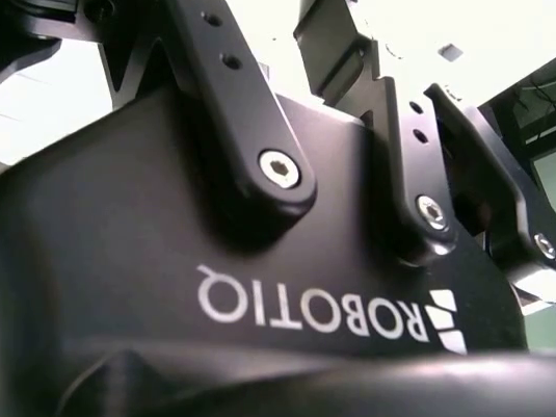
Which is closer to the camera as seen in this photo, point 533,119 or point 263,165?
point 263,165

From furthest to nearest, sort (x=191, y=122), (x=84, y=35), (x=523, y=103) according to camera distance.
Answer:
(x=523, y=103) > (x=84, y=35) > (x=191, y=122)

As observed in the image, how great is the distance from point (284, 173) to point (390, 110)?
4.6cm

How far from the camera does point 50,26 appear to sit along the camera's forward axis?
114 mm

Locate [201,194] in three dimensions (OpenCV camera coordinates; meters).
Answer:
(-0.014, -0.002, 0.074)

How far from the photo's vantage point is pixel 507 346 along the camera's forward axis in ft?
0.29

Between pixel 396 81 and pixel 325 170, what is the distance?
0.04 metres

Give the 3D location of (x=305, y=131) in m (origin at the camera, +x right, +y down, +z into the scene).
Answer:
(0.006, -0.018, 0.096)

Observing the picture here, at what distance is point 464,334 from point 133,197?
0.07m

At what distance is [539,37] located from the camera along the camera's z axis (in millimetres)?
157

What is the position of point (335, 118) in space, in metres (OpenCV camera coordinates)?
(0.014, -0.023, 0.106)

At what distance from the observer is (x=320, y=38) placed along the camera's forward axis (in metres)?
0.15

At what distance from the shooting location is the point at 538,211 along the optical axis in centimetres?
12.0

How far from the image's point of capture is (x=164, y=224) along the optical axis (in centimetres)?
6.7

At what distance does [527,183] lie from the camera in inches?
5.05

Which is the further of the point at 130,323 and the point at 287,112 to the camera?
the point at 287,112

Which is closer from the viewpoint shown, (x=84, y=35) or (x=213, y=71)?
(x=213, y=71)

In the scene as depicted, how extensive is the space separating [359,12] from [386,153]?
0.07m

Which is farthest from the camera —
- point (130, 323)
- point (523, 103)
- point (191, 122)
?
point (523, 103)

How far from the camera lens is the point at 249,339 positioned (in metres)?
0.06

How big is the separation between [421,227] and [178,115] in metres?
0.05

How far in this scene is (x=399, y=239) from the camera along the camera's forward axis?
0.282ft

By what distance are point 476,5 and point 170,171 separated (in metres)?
0.13
